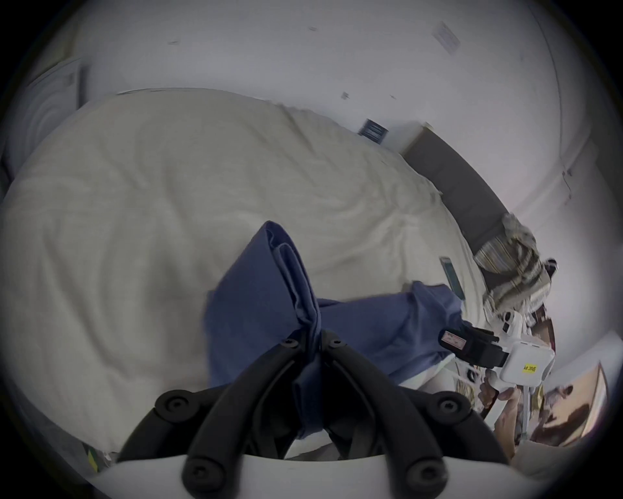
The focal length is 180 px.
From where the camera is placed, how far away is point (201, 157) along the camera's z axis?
29.9 cm

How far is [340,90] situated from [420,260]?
0.962 metres

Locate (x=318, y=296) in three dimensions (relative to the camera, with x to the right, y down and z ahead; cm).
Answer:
(1.0, 6.8, 26.2)

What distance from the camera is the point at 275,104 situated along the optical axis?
66.6 centimetres

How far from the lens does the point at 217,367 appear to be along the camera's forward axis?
14.9 centimetres

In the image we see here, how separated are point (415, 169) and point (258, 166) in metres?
1.047

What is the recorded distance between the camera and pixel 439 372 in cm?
32.0

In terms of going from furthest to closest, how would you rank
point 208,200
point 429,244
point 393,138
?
point 393,138 → point 429,244 → point 208,200

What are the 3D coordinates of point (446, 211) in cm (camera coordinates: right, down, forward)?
(67.4, -19.6, 75.6)

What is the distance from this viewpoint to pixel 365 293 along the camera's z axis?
0.307 metres

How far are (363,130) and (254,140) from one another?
2.957ft

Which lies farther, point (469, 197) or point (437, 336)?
point (469, 197)

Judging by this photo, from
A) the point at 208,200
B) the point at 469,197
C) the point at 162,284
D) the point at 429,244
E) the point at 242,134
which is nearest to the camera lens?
the point at 162,284

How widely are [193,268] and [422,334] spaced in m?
0.371

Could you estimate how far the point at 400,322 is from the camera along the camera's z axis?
0.275 meters

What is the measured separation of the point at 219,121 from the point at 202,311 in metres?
0.506

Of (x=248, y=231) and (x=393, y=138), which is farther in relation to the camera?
(x=393, y=138)

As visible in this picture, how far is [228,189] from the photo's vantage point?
0.286 m

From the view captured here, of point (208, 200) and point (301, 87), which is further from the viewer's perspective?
point (301, 87)

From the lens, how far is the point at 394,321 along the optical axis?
27.2 centimetres

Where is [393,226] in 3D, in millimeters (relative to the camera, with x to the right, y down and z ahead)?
(216, -62, 456)

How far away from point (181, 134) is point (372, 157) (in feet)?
2.377

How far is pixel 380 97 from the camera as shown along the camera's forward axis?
804 millimetres
